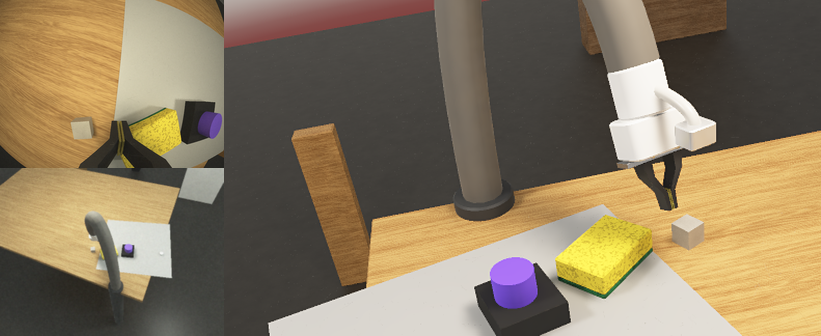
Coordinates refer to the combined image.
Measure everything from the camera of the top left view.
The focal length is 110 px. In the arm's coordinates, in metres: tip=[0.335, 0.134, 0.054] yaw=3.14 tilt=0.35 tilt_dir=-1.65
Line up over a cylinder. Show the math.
Cylinder: at (210, 124)
Where the gripper would land: (112, 111)
Gap right in the picture ≈ 0.169 m
Gap up in the picture ≈ -0.026 m
Picture right, in the arm's axes = (cos(yaw), sin(yaw)) = (cos(3.14), sin(3.14)) = (-1.000, 0.002)
Picture up, in the arm's axes = (-sin(yaw), cos(yaw)) = (-0.002, -1.000)
Move = gap right × picture right + gap up × picture up = 0.169 × (-1.000, 0.002) + (-0.026) × (-0.002, -1.000) = (-0.169, 0.026) m
New position = tip + move = (0.335, 0.134) + (-0.169, 0.026) = (0.166, 0.160) m
Length of the move = √((-0.169)² + 0.026²) = 0.171 m
Already lined up (within 0.02 m)? 0.171 ≥ 0.02, so no
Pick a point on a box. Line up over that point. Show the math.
Box: at (193, 120)
Where the gripper would land: (112, 111)
Gap right in the picture ≈ 0.151 m
Gap up in the picture ≈ -0.021 m
Picture right, in the arm's axes = (cos(yaw), sin(yaw)) = (cos(3.14), sin(3.14)) = (-1.000, 0.002)
Picture up, in the arm's axes = (-sin(yaw), cos(yaw)) = (-0.002, -1.000)
Move = gap right × picture right + gap up × picture up = 0.151 × (-1.000, 0.002) + (-0.021) × (-0.002, -1.000) = (-0.151, 0.021) m
New position = tip + move = (0.335, 0.134) + (-0.151, 0.021) = (0.184, 0.155) m
Length of the move = √((-0.151)² + 0.021²) = 0.152 m
Already lined up (within 0.02 m)? 0.152 ≥ 0.02, so no
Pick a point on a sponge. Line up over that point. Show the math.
Sponge: at (157, 132)
Where the gripper would land: (112, 111)
Gap right in the picture ≈ 0.066 m
Gap up in the picture ≈ -0.030 m
Picture right, in the arm's axes = (cos(yaw), sin(yaw)) = (cos(3.14), sin(3.14)) = (-1.000, 0.002)
Picture up, in the arm's axes = (-sin(yaw), cos(yaw)) = (-0.002, -1.000)
Move = gap right × picture right + gap up × picture up = 0.066 × (-1.000, 0.002) + (-0.030) × (-0.002, -1.000) = (-0.066, 0.030) m
New position = tip + move = (0.335, 0.134) + (-0.066, 0.030) = (0.269, 0.164) m
Length of the move = √((-0.066)² + 0.030²) = 0.072 m
Already lined up (within 0.02 m)? 0.072 ≥ 0.02, so no
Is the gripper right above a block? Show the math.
Block: at (82, 128)
Where the gripper would land: (112, 111)
Gap right in the picture ≈ -0.044 m
Gap up in the picture ≈ -0.021 m
Picture right, in the arm's axes = (cos(yaw), sin(yaw)) = (cos(3.14), sin(3.14)) = (-1.000, 0.002)
Picture up, in the arm's axes = (-sin(yaw), cos(yaw)) = (-0.002, -1.000)
Move = gap right × picture right + gap up × picture up = -0.044 × (-1.000, 0.002) + (-0.021) × (-0.002, -1.000) = (0.044, 0.021) m
New position = tip + move = (0.335, 0.134) + (0.044, 0.021) = (0.379, 0.155) m
Length of the move = √(0.044² + 0.021²) = 0.049 m
Lined up (within 0.02 m)? 0.049 ≥ 0.02, so no
